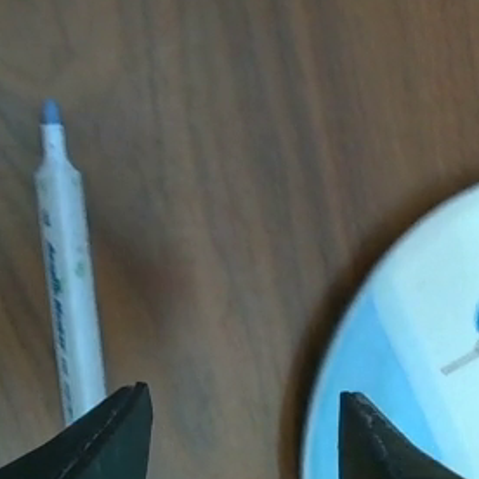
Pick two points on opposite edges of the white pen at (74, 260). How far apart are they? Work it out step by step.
True size ≈ 1.3 cm
Endpoints: (46, 264), (91, 259)
Size in the image = √((91 − 46)² + (264 − 259)²) = 45 px
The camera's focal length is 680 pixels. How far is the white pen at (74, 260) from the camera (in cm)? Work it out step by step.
Depth = focal length × true size ÷ size in the image = 680 × 1.3 ÷ 45 = 19.6 cm
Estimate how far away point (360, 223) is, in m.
0.238
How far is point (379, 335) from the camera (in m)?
0.234
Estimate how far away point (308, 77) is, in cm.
22.5
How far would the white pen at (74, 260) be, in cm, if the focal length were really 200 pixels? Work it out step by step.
Depth = focal length × true size ÷ size in the image = 200 × 1.3 ÷ 45 = 5.8 cm
